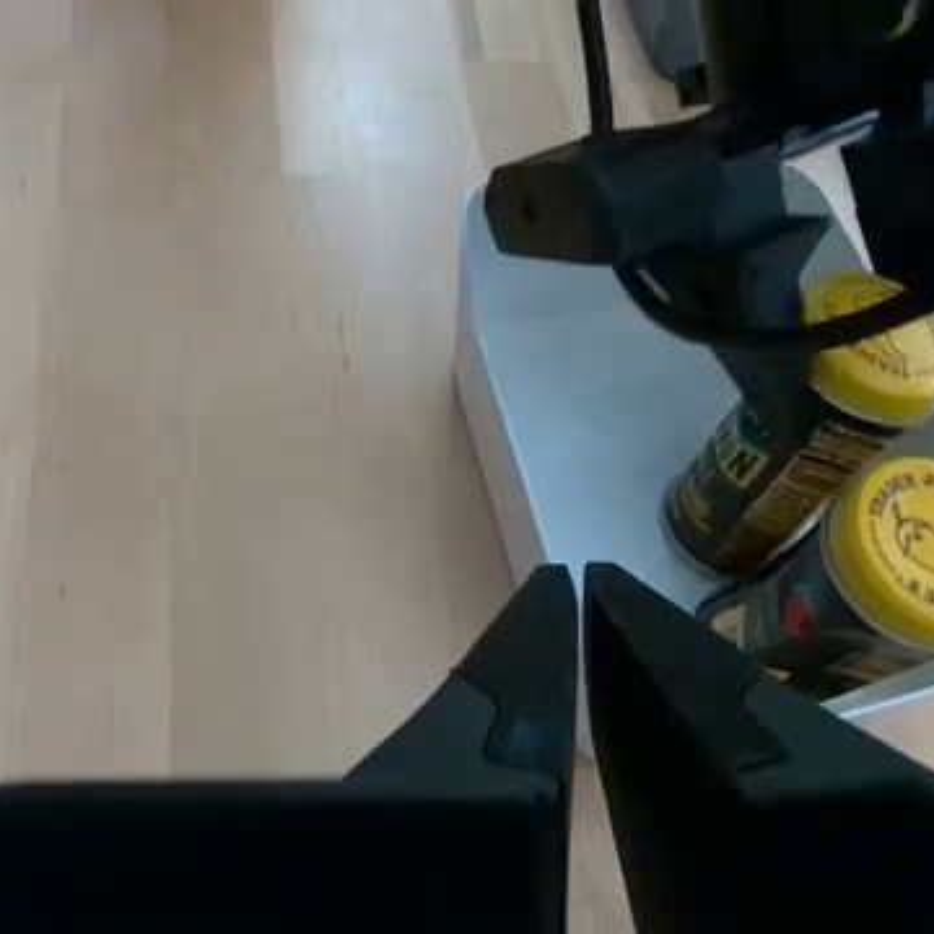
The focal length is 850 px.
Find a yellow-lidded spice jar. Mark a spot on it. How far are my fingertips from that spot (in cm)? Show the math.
Where the fingertips would meet: at (568, 609), depth ≈ 10.9 cm
Yellow-lidded spice jar: at (906, 585), depth ≈ 19.8 cm
Ahead = object depth - fingertip depth = 19.8 - 10.9 = 8.9 cm
Right of the fingertips ≈ 8.8 cm
Down from the fingertips ≈ 1.0 cm
Straight-line distance = √(ahead² + right² + down²) = √(8.9² + 8.8² + 1.0²) = 12.6 cm
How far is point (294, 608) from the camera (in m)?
0.285
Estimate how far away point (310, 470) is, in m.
0.310
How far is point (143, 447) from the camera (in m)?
0.304
